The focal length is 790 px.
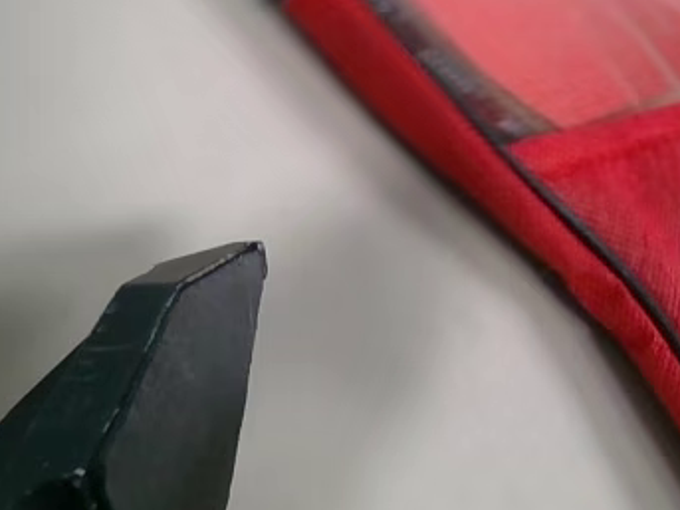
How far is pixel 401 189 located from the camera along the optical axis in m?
0.16

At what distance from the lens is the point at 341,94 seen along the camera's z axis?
168 millimetres

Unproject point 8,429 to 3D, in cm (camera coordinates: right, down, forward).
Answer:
(-2.6, 1.4, 6.7)

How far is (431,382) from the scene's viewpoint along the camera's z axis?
0.15 metres

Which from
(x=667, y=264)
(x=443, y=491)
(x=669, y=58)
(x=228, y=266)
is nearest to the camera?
(x=228, y=266)

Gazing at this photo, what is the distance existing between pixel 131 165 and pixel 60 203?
0.01m

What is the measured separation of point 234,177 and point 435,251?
1.74 inches

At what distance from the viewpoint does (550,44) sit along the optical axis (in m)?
0.20

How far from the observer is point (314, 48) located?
170mm

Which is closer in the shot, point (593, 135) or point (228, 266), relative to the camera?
point (228, 266)

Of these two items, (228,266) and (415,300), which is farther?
(415,300)

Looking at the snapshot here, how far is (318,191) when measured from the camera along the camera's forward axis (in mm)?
153

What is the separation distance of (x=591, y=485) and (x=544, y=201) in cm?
5.8

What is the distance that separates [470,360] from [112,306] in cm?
9.0

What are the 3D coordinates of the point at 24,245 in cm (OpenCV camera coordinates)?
(-4.5, -0.2, 11.9)

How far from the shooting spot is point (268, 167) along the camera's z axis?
149 mm

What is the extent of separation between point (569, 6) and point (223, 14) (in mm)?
112

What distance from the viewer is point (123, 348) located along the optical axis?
7.2 centimetres

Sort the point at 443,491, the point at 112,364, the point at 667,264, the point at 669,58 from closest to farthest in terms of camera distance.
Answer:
the point at 112,364, the point at 443,491, the point at 667,264, the point at 669,58

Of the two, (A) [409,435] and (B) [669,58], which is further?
(B) [669,58]

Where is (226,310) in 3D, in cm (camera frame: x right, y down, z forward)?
(-1.2, 0.6, 9.1)

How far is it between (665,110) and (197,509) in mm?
182

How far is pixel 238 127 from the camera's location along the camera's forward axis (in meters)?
0.15
